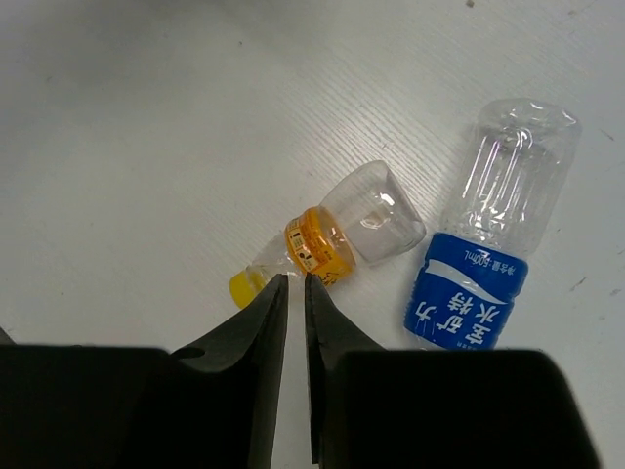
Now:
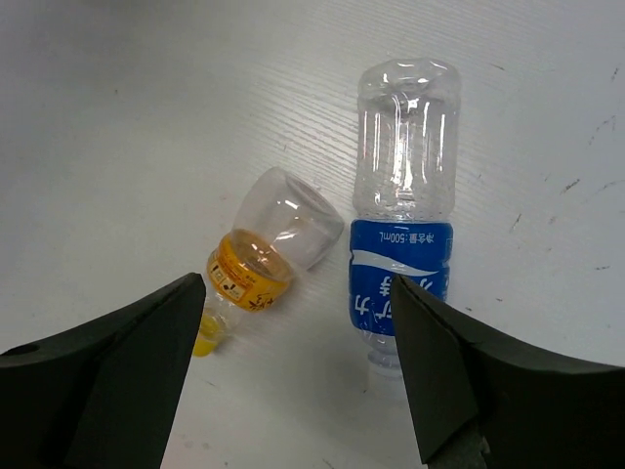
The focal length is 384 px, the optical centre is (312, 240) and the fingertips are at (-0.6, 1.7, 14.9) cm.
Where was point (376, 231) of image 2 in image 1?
[462, 248]
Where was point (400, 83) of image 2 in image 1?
[524, 121]
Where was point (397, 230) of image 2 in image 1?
[483, 253]
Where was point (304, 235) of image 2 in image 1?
[377, 233]
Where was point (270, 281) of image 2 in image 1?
[343, 263]
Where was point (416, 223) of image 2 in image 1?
[503, 253]
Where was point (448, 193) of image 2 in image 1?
[537, 236]
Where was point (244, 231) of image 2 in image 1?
[325, 210]
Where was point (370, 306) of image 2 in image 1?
[432, 315]
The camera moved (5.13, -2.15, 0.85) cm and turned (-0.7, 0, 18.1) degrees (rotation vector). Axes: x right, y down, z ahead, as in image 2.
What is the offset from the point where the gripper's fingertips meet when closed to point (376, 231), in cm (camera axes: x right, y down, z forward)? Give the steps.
Same point in image 1: (462, 248)
Lens distortion: small
With the camera's turn undone = (462, 248) rotated by (0.7, 0, -18.1) degrees = (456, 196)
Parallax in x = 456 - 376 = 80 px
Pixels from centre = 456 - 312 = 144 px
Depth = (focal length × move right - pixels from centre × move ahead) / parallax = (384 × 5.13 - 144 × 0.85) / 80 = (1969.92 - 122.4) / 80 = 1847.52 / 80 = 23.1 cm
Right of the camera = (x - centre x) × depth / focal length = (376 - 312) × 23.1 / 384 = 3.9 cm
Down from the camera = (y - centre y) × depth / focal length = (231 - 240) × 23.1 / 384 = -0.5 cm
From the fingertips = (right, down, depth) - fingertips = (3.9, -0.5, 23.1) - (-0.6, 1.7, 14.9) = (4.5, -2.2, 8.2) cm
Between the fingers? no
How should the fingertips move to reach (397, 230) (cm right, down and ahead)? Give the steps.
Same point in image 1: (483, 253)
Lens distortion: small
With the camera's turn undone = (483, 253) rotated by (0.7, 0, -18.1) degrees = (478, 195)
Parallax in x = 478 - 397 = 81 px
Pixels from centre = 478 - 312 = 166 px
Depth = (focal length × move right - pixels from centre × move ahead) / parallax = (384 × 5.13 - 166 × 0.85) / 81 = (1969.92 - 141.1) / 81 = 1828.82 / 81 = 22.6 cm
Right of the camera = (x - centre x) × depth / focal length = (397 - 312) × 22.6 / 384 = 5.0 cm
Down from the camera = (y - centre y) × depth / focal length = (230 - 240) × 22.6 / 384 = -0.6 cm
From the fingertips = (right, down, depth) - fingertips = (5.0, -0.6, 22.6) - (-0.6, 1.7, 14.9) = (5.6, -2.3, 7.7) cm
Between the fingers? no
